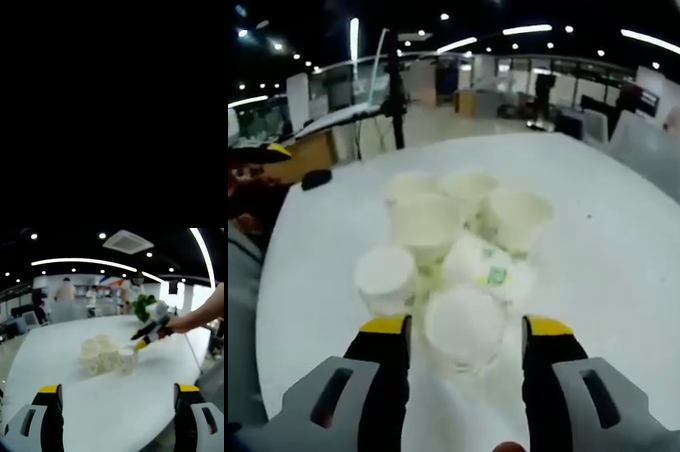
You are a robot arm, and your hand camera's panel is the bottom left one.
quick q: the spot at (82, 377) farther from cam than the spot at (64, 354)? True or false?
False
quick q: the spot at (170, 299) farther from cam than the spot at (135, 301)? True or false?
True
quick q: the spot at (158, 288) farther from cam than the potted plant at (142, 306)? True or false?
True
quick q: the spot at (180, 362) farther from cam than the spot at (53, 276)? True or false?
False
